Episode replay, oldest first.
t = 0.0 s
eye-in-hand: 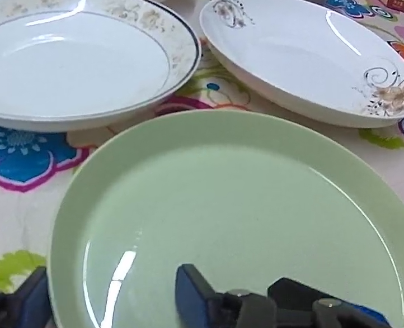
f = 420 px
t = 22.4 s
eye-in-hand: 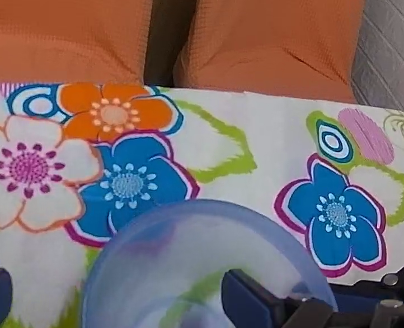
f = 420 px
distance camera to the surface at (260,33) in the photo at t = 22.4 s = 74.7 centimetres
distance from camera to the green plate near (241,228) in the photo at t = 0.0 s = 19.6 centimetres
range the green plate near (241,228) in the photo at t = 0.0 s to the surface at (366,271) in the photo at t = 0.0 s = 6.8 centimetres
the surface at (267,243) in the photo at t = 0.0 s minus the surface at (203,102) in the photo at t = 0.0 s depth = -7.6 centimetres
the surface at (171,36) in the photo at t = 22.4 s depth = 95.6 centimetres
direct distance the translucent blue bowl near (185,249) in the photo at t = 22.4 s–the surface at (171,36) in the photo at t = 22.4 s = 86.6 centimetres
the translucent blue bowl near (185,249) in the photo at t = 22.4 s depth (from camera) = 16.0 centimetres
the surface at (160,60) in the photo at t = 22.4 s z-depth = 99.4 centimetres
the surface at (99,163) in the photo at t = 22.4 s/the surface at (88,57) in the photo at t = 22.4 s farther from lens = the surface at (88,57) in the photo at t = 22.4 s
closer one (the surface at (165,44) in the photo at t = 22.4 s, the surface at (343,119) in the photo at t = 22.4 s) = the surface at (343,119) in the photo at t = 22.4 s
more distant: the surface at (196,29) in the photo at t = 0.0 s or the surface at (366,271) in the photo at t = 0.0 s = the surface at (196,29) in the photo at t = 0.0 s
